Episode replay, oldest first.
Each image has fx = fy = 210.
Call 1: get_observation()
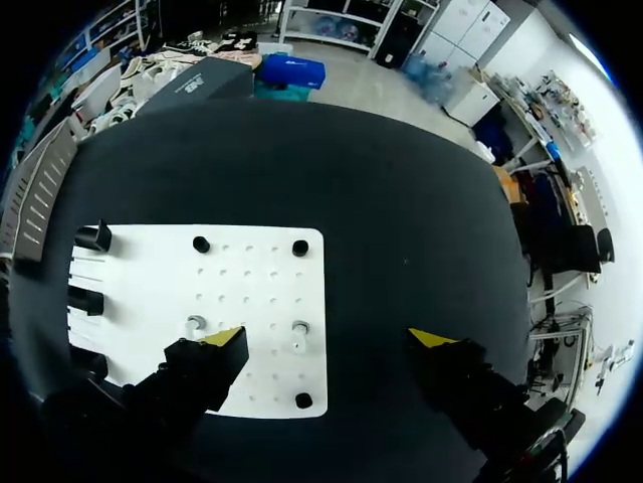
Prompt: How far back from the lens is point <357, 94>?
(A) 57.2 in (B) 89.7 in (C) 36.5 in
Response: (A) 57.2 in

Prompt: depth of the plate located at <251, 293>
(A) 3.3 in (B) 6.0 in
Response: (B) 6.0 in

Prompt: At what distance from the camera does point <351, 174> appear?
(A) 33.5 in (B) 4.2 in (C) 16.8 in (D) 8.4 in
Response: (D) 8.4 in

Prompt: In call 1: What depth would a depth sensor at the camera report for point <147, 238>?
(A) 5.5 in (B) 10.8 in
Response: (A) 5.5 in

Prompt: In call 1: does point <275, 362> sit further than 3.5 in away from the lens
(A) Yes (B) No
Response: (A) Yes

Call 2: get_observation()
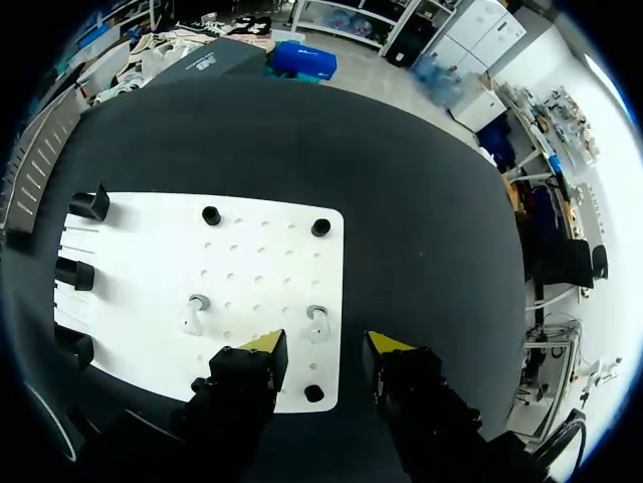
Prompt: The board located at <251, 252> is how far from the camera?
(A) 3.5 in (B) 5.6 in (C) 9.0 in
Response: (B) 5.6 in

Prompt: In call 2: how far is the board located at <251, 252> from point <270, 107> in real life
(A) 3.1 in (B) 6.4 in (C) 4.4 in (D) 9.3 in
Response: (B) 6.4 in

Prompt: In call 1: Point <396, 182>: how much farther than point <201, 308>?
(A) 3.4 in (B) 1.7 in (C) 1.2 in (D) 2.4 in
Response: (A) 3.4 in

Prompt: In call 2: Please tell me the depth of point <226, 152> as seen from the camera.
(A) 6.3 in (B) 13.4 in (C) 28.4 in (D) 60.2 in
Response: (A) 6.3 in

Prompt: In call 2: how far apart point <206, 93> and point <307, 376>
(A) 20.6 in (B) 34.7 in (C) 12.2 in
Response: (C) 12.2 in

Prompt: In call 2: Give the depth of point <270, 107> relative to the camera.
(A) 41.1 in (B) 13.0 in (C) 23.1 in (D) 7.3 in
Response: (D) 7.3 in

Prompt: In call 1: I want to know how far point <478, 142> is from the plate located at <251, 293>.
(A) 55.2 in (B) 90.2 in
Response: (B) 90.2 in

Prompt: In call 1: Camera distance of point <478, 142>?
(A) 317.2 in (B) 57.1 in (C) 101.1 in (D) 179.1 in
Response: (B) 57.1 in

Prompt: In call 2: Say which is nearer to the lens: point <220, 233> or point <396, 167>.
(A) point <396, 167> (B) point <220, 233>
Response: (B) point <220, 233>

